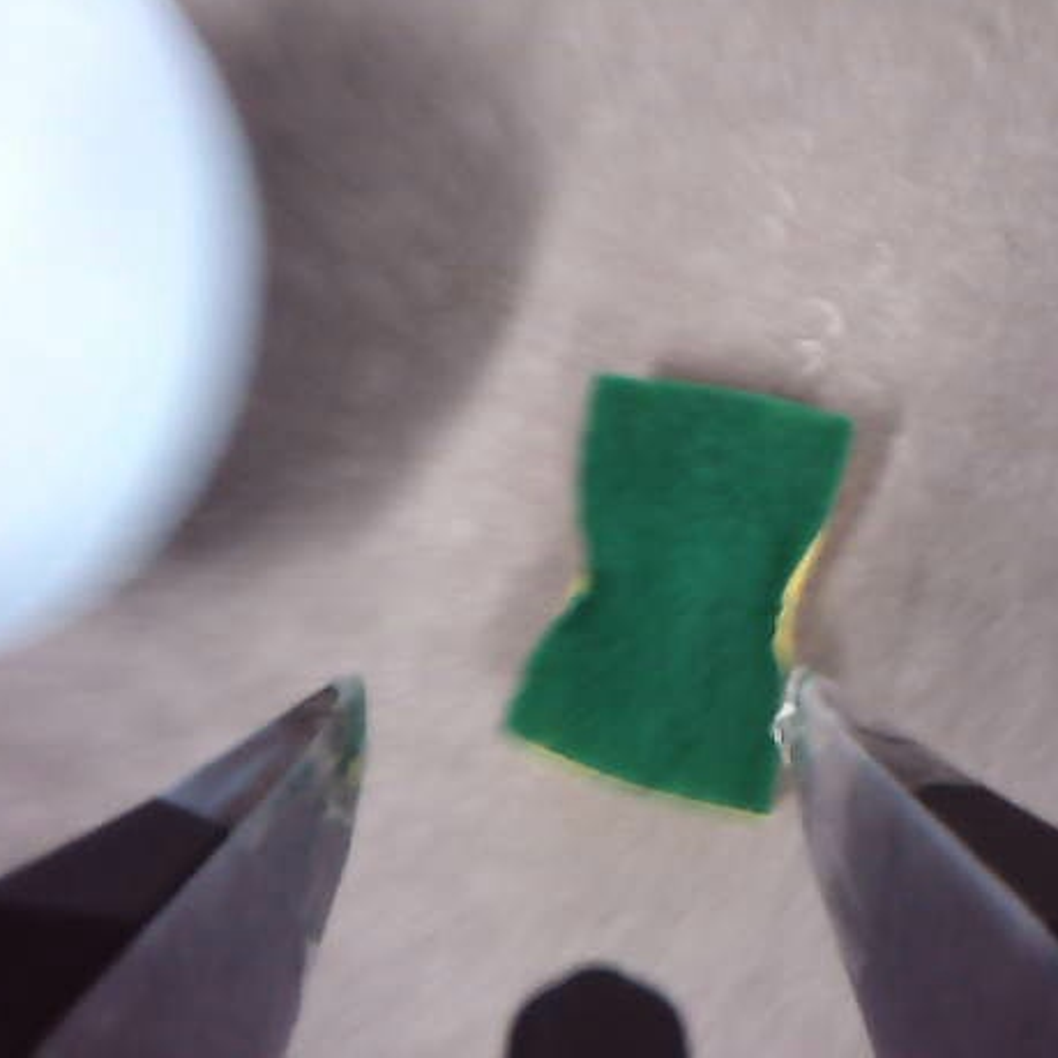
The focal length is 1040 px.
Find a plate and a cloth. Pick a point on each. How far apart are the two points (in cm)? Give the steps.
Plate: at (10, 300), depth ≈ 33.1 cm
Cloth: at (690, 591), depth ≈ 24.7 cm
Difference in the image plane ≈ 22.3 cm
Depth difference = 33.1 - 24.7 = 8.4 cm
Distance = sqrt(difference in the image plane^2 + depth difference^2) = sqrt(22.3^2 + 8.4^2) = 23.8 cm
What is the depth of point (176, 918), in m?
0.08
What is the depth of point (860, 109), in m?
0.31
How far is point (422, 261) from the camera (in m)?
0.33
